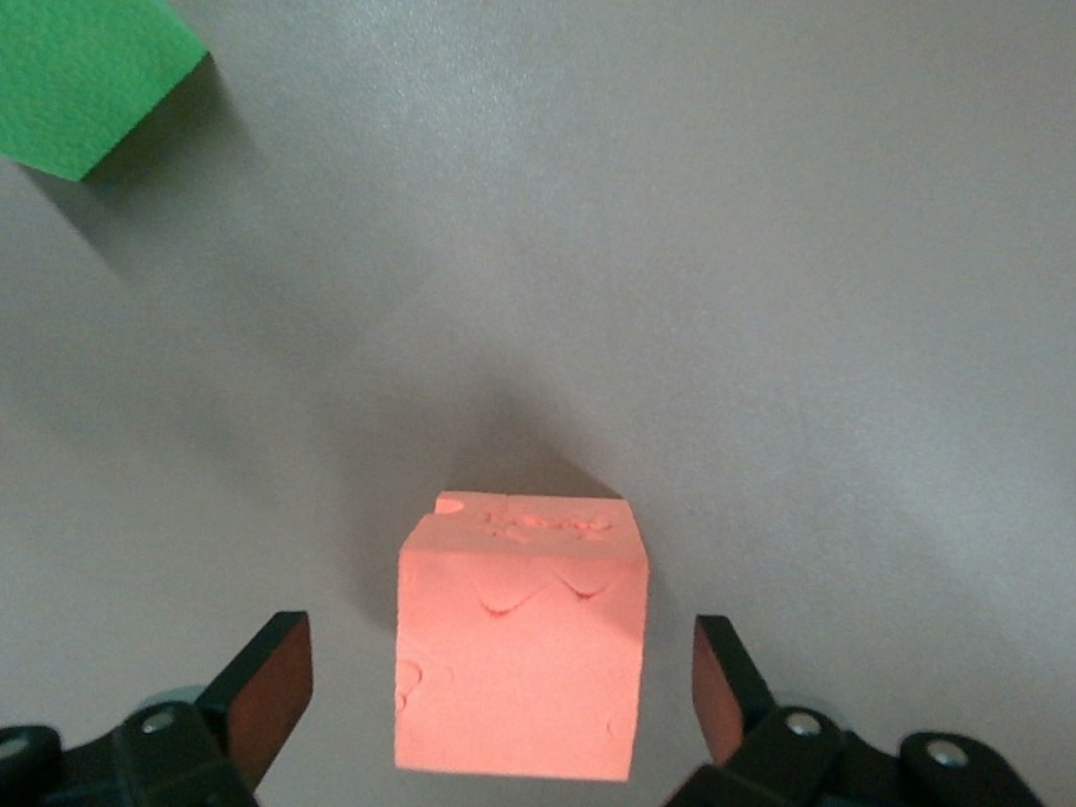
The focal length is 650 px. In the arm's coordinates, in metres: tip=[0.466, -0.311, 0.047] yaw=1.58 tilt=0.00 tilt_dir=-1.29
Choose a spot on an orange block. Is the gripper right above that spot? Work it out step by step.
Orange block: at (520, 646)
Where the gripper would land: (502, 657)
Error right in the image ≈ 0.005 m
Error up in the image ≈ 0.005 m
Image right, in the arm's axes = (cos(yaw), sin(yaw)) = (cos(1.58), sin(1.58)) = (-0.009, 1.000)
Image up, in the arm's axes = (-sin(yaw), cos(yaw)) = (-1.000, -0.009)
Move = error right * image right + error up * image up = 0.005 * (-0.009, 1.000) + 0.005 * (-1.000, -0.009) = (-0.005, 0.005) m
New position = tip + move = (0.466, -0.311) + (-0.005, 0.005) = (0.461, -0.306) m
Length of the move = sqrt((-0.005)^2 + 0.005^2) = 0.007 m
Lined up (within 0.02 m)? 0.007 < 0.02, so yes
